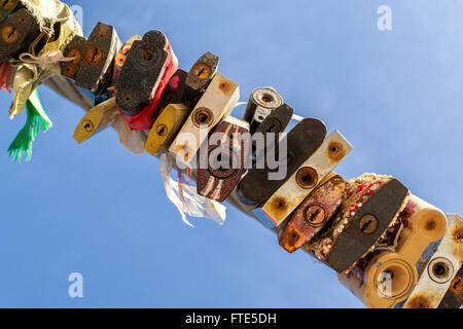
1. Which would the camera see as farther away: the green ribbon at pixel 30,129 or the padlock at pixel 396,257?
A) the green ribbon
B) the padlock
A
